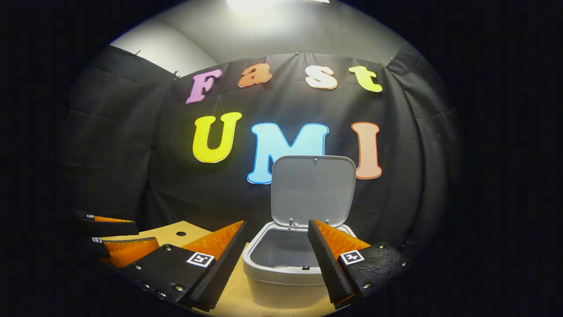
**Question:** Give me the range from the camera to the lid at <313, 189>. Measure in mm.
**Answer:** 289

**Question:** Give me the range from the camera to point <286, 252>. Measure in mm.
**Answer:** 286

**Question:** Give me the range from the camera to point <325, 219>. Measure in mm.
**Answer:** 286

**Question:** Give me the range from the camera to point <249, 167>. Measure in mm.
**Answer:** 613

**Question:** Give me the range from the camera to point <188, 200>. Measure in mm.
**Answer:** 629

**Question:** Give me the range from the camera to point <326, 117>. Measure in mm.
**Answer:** 601

